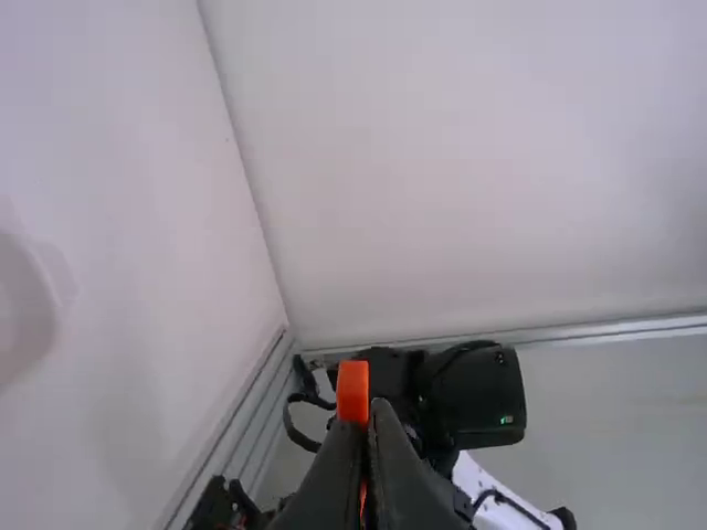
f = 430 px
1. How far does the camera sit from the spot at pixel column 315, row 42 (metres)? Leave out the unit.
0.812
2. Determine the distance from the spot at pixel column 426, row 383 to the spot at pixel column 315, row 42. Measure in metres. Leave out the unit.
0.739
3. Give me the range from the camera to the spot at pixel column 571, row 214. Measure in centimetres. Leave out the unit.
86.2
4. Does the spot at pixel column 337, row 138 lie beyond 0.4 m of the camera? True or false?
true
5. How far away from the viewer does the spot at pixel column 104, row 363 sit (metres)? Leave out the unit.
0.481
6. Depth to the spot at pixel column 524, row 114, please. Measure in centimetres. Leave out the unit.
80.6
